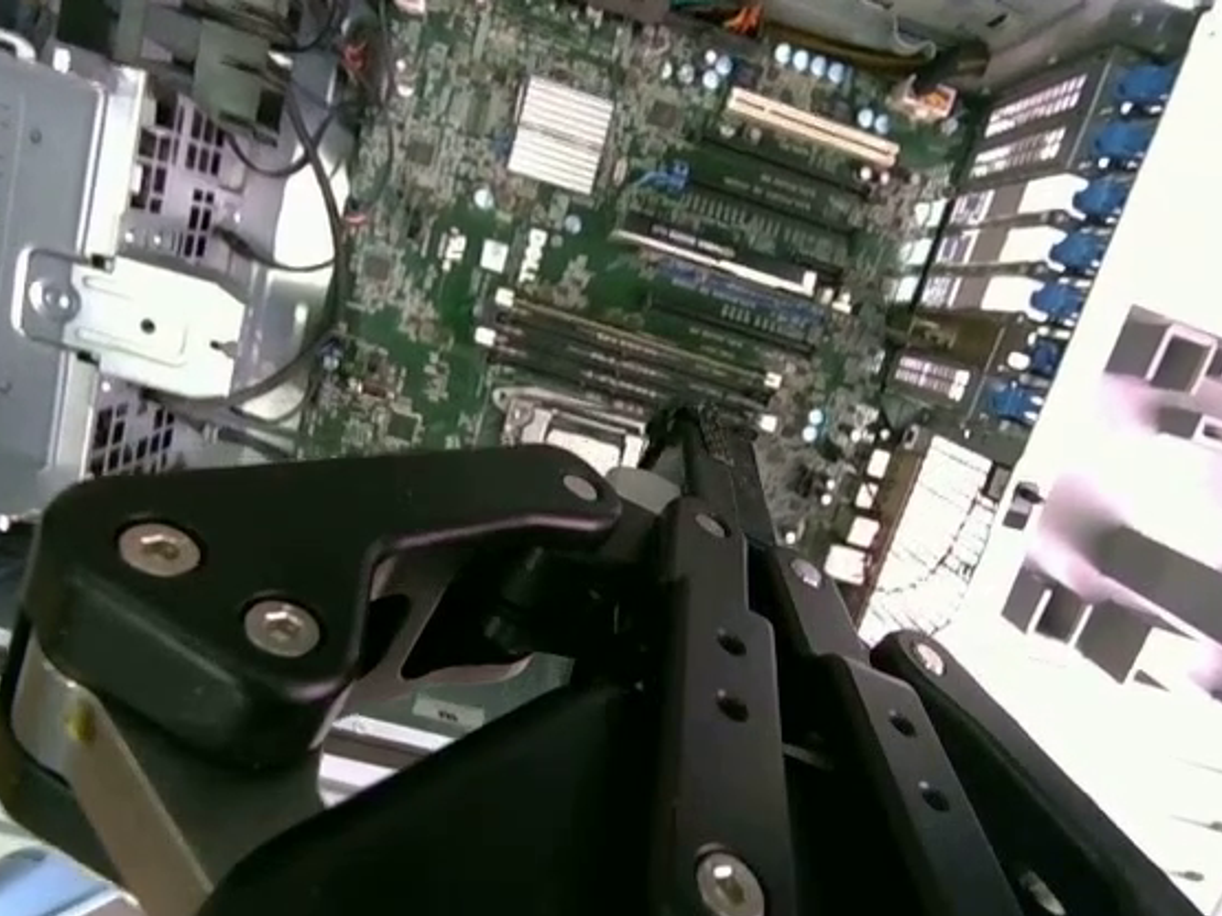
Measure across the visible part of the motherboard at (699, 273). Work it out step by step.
True size ≈ 26.2 cm
Edges: (373, 207), (885, 311)
Apparent size = sqrt((885 - 373)^2 + (311 - 207)^2) = 522 px
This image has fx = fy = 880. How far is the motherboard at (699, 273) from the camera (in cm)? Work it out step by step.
Depth = focal length * true size / apparent size = 880 * 26.2 / 522 = 44.2 cm
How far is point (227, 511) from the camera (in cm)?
8.3
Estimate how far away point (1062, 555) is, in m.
0.51
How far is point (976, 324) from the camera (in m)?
0.37
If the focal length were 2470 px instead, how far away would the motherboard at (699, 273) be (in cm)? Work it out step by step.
Depth = focal length * true size / apparent size = 2470 * 26.2 / 522 = 124.0 cm
